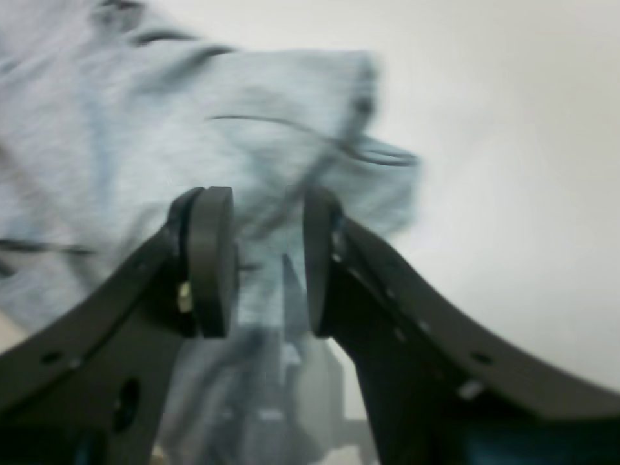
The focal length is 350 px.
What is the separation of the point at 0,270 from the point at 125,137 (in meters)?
0.110

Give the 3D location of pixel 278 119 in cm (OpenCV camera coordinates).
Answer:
(-1.4, -5.0, 15.5)

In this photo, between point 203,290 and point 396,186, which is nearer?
point 203,290

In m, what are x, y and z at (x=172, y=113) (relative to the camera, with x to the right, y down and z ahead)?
(-0.069, -0.060, 0.174)

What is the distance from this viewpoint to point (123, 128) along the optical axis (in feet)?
0.570

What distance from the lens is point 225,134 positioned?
0.163 meters

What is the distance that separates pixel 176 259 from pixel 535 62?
214 mm

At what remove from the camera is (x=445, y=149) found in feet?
0.647

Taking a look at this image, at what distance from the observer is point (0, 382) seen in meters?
0.046

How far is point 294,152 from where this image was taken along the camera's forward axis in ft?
0.510

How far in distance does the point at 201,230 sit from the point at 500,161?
17.4cm

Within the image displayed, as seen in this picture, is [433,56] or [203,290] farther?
[433,56]

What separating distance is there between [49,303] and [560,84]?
30.7 cm

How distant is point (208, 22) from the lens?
0.196 m

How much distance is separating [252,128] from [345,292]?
10.2 centimetres

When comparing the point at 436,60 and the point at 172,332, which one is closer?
the point at 172,332

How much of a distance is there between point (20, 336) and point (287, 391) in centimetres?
15.8

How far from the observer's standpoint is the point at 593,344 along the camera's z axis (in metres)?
0.198

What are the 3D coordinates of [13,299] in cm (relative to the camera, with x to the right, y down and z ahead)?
(-17.0, 3.8, 19.0)

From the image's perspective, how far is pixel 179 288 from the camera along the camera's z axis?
0.089 meters

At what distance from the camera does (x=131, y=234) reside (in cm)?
16.5
